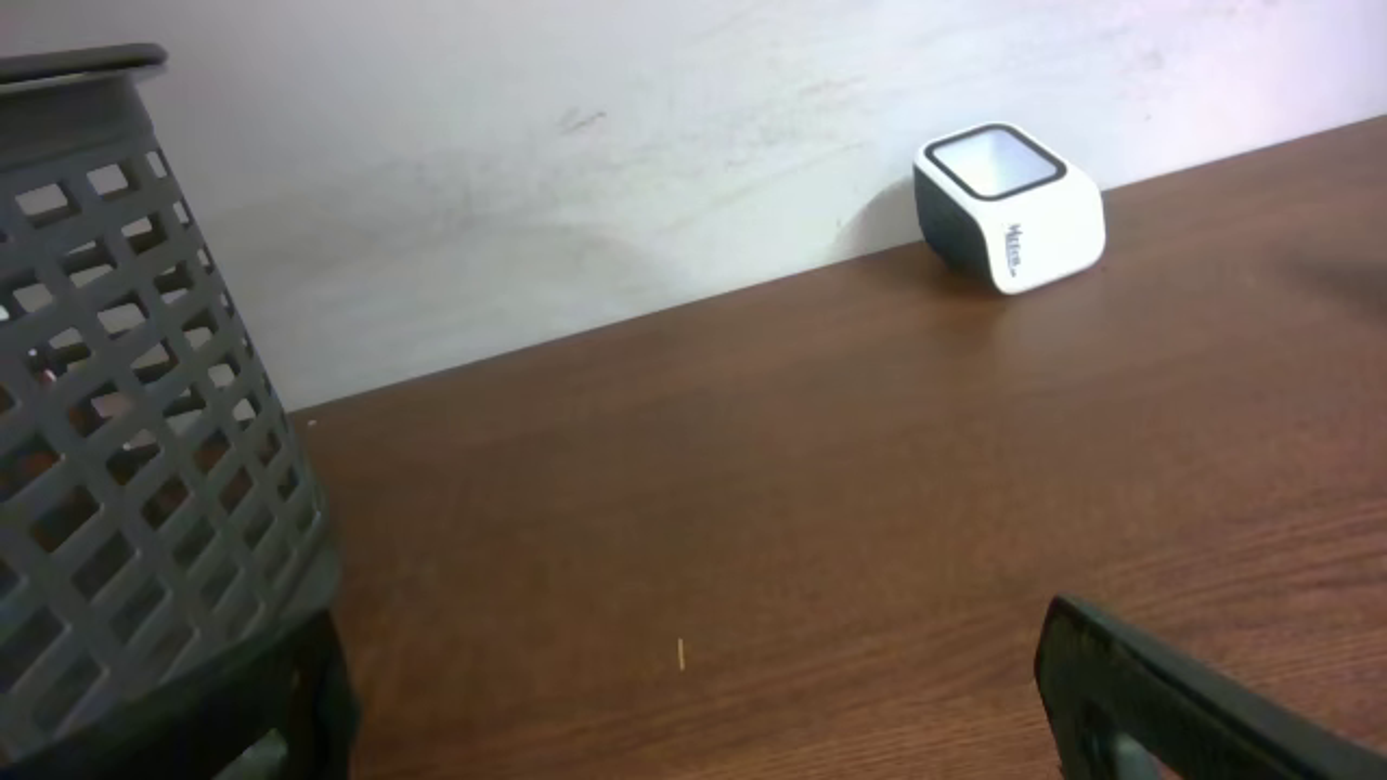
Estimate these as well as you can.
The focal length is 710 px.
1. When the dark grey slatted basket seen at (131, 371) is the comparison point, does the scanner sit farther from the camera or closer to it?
farther
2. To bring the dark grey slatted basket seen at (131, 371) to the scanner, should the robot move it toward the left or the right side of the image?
right
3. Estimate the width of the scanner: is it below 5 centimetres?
No.
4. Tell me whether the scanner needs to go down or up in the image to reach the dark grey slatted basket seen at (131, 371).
down
